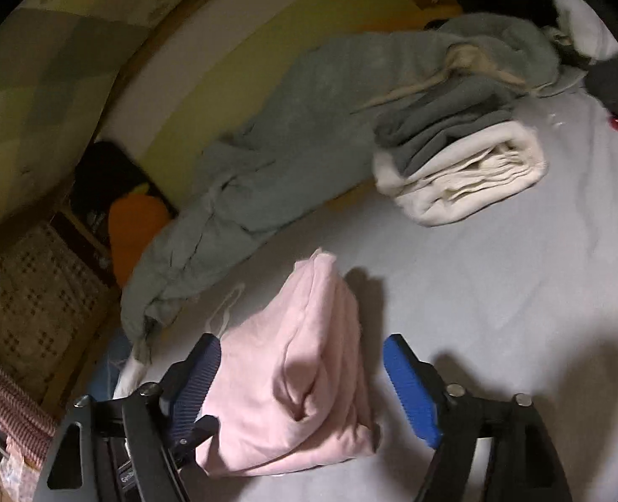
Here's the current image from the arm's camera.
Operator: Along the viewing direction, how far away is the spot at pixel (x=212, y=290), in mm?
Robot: approximately 607 millimetres
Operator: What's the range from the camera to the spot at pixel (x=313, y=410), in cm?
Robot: approximately 12.5 centimetres
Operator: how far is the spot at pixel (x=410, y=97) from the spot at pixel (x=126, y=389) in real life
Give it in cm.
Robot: approximately 90.5 centimetres
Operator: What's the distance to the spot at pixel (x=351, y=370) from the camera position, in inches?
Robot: approximately 6.3 inches
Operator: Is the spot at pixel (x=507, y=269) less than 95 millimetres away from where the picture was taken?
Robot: no
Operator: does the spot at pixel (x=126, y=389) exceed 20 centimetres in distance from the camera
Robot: yes
